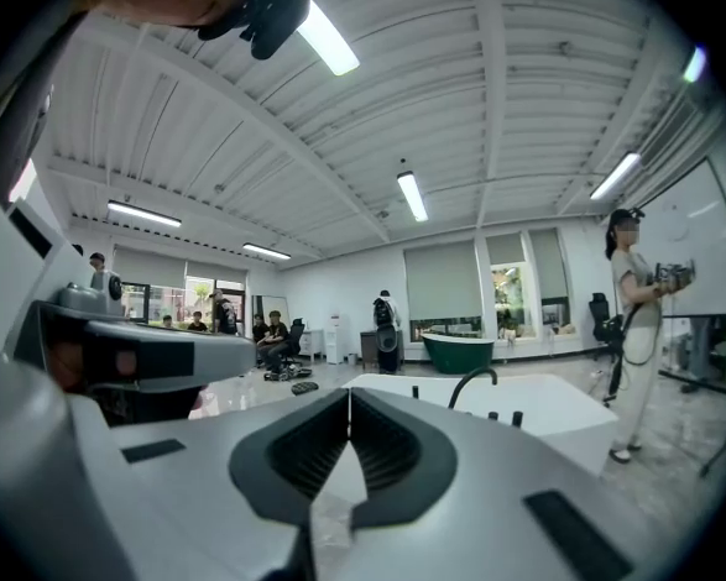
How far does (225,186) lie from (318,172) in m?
1.40

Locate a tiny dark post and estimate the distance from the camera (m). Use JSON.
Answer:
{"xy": [414, 392], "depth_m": 0.706}

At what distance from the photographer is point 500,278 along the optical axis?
133.28 inches

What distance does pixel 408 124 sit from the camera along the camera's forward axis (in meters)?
1.52

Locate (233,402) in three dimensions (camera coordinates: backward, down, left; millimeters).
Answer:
(-1915, 1481, 1698)

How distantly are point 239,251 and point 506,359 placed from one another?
6.66 m

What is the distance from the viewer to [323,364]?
4.07m

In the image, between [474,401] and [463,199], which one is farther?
[463,199]

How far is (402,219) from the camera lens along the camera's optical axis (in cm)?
355.3

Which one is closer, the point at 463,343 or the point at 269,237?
the point at 463,343

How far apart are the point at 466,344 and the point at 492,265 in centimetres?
182.3

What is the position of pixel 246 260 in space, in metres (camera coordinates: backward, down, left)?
(-4.798, -0.891, 3.339)

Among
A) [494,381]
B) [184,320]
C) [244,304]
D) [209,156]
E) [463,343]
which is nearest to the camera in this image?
[494,381]

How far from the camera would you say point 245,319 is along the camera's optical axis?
4.69 metres

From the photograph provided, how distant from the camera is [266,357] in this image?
11.323 ft

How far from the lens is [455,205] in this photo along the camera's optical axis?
306.6 centimetres

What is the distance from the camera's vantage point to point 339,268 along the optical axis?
490.3 cm

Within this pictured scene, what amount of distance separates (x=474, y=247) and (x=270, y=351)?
4.81 m
